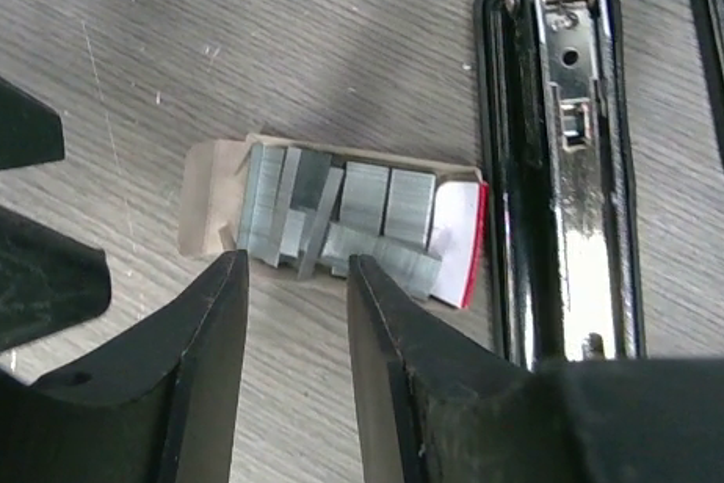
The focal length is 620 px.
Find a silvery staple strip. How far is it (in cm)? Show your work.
Pixel: (412, 187)
Edges: (404, 240), (414, 172)
Apparent size = √((414 - 404)² + (240 - 172)²) = 69 px
Physical size ≈ 2.0 cm
Distance from the camera = focal length × physical size / apparent size = 620 × 2.0 / 69 = 18.0 cm
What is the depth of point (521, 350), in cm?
17.3
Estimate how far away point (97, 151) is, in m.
0.201
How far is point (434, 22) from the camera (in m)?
0.175
